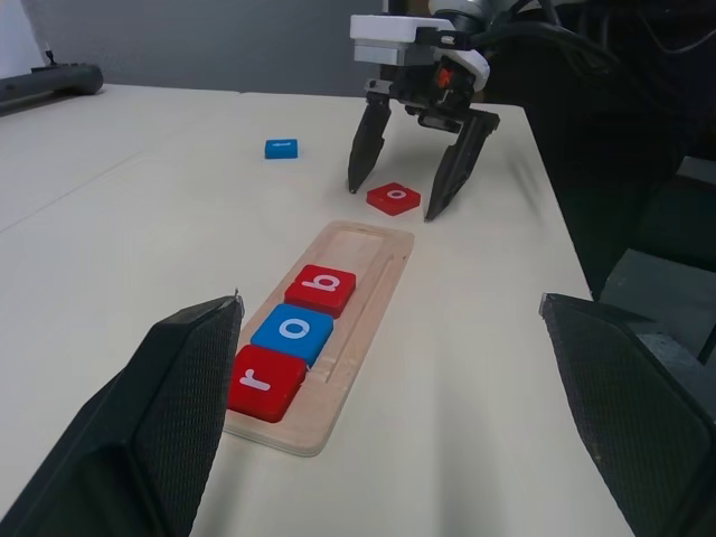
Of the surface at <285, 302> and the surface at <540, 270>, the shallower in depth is the surface at <285, 302>.
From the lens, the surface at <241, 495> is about seven inches away.
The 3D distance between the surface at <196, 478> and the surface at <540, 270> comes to ten inches.
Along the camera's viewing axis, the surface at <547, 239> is thirteen inches out.
